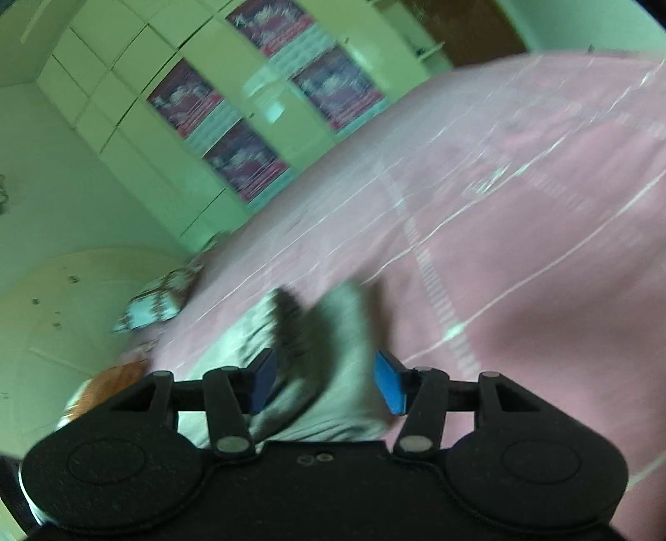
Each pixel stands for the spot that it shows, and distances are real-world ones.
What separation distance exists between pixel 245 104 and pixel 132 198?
1.08m

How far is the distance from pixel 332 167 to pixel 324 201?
32.8cm

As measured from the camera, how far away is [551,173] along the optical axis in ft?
0.85

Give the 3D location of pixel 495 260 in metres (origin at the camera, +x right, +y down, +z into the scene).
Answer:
(0.151, -0.022, 0.250)

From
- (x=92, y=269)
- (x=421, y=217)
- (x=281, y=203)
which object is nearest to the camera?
(x=421, y=217)

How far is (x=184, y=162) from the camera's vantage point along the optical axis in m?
1.90

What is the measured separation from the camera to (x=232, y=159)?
1.91 meters

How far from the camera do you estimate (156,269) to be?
6.017 feet

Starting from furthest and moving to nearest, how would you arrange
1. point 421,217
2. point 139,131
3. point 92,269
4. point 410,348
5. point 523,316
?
point 139,131 > point 92,269 > point 421,217 > point 410,348 > point 523,316

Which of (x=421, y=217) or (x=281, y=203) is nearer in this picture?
(x=421, y=217)

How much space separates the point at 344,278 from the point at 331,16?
190.3 centimetres

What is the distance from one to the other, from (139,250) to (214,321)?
1479 millimetres

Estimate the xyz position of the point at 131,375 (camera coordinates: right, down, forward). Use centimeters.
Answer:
(-63.9, 29.6, 85.2)

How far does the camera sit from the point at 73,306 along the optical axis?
118.2cm

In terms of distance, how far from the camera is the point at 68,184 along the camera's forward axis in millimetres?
1445

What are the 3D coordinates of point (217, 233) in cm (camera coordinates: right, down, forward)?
(-80.7, -38.2, 218.8)

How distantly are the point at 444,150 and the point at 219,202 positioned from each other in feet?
6.20

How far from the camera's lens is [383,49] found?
1513 mm

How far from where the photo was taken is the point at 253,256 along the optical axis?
0.85 m

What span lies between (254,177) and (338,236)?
165.9cm

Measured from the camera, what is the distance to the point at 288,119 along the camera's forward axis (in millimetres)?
1780

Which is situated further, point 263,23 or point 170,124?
point 170,124

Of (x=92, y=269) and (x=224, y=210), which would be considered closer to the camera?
(x=92, y=269)
